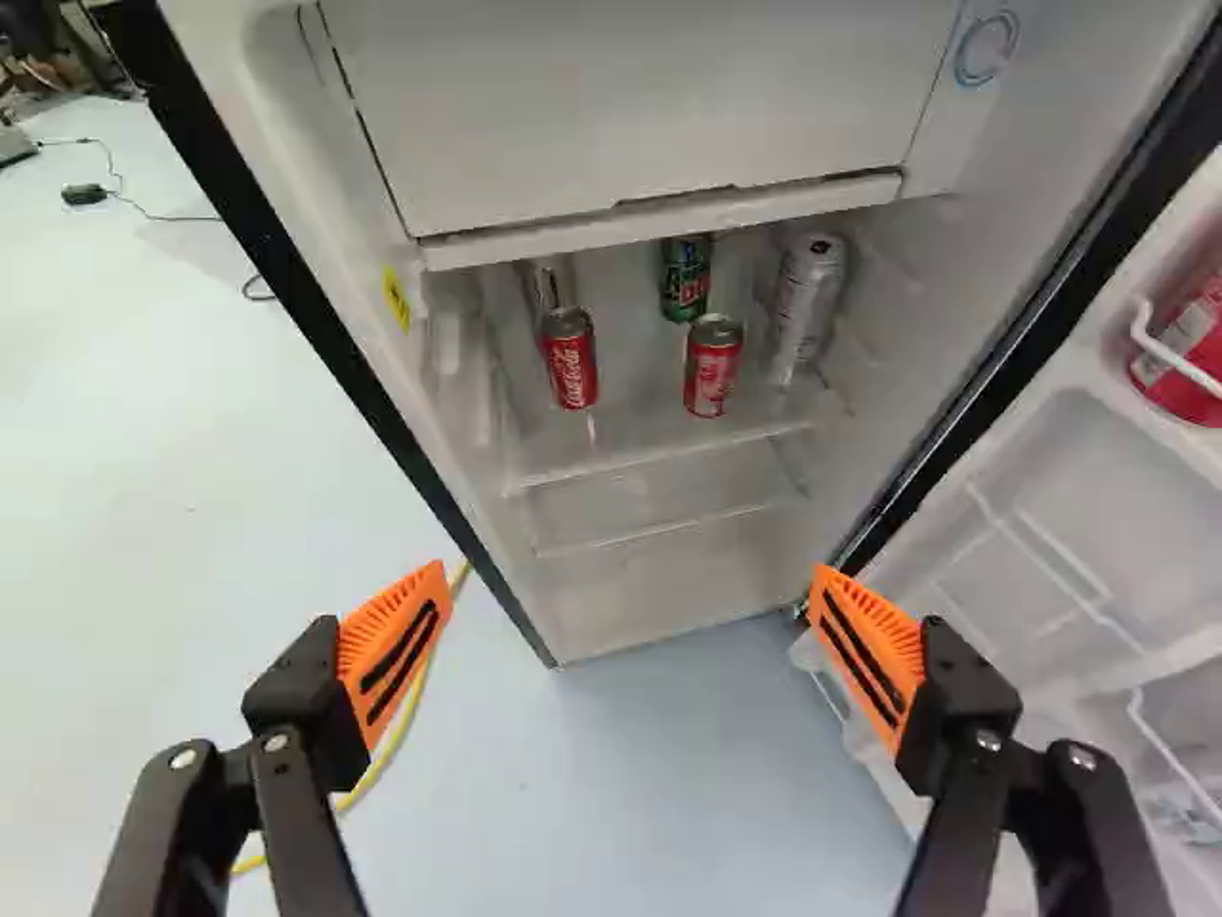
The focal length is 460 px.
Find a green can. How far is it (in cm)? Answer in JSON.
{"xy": [686, 281], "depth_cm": 58.1}
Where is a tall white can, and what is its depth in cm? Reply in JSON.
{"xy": [808, 304], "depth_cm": 46.4}
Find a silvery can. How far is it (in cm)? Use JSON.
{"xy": [548, 285], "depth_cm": 51.0}
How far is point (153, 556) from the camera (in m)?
0.895
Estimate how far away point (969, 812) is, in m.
0.089
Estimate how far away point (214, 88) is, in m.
0.145
